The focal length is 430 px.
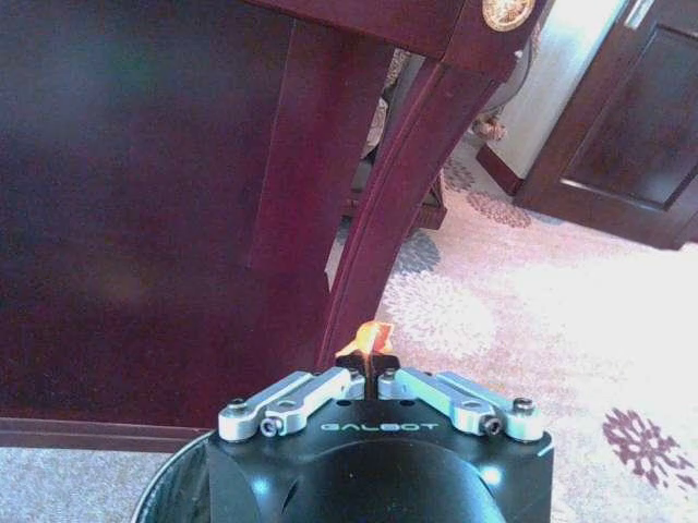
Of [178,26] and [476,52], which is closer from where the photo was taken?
[476,52]

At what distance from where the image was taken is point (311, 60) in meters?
0.67

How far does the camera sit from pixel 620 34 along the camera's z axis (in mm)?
1413

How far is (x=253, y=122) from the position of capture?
0.71 m

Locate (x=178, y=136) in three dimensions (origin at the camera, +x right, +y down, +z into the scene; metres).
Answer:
(-0.271, -0.209, 0.694)

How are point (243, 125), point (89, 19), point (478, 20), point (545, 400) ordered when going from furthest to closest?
point (545, 400), point (243, 125), point (89, 19), point (478, 20)

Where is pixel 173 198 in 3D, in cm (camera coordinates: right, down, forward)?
(-30.6, -11.8, 76.6)

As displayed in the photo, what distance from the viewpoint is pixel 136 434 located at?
606mm

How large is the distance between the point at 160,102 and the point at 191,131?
2.38 inches

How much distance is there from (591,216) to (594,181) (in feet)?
0.50

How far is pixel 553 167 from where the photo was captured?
1.67 metres

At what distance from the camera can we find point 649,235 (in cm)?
181.8

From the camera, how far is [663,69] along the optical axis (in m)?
1.45

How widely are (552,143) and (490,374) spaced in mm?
1103

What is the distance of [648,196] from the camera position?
5.714 ft

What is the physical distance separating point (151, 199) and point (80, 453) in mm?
418

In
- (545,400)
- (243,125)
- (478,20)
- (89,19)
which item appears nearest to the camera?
(478,20)

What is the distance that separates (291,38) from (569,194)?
1464mm

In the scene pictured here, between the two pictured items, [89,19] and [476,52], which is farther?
[89,19]

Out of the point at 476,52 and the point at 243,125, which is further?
the point at 243,125

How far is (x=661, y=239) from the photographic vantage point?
1.83 m

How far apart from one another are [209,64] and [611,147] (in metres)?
1.61

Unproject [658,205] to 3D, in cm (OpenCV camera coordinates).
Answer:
(129.8, -24.4, 175.1)
